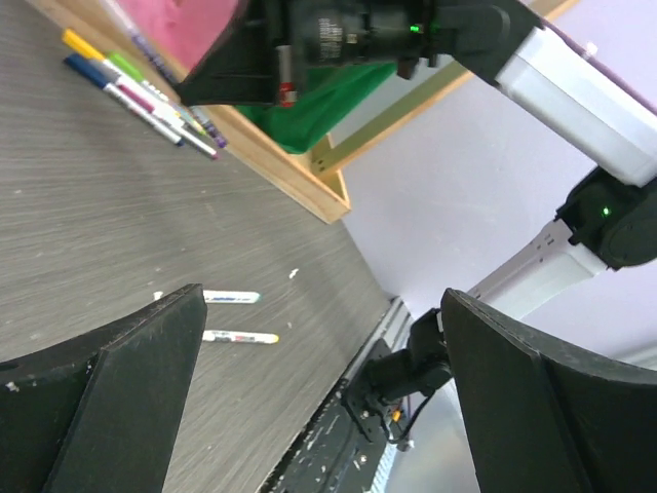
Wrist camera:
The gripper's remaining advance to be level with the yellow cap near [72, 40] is 34.8cm.
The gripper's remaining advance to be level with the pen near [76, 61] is 32.0cm.
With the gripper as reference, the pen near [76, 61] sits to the left.
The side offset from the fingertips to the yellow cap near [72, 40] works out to 26.7cm left.
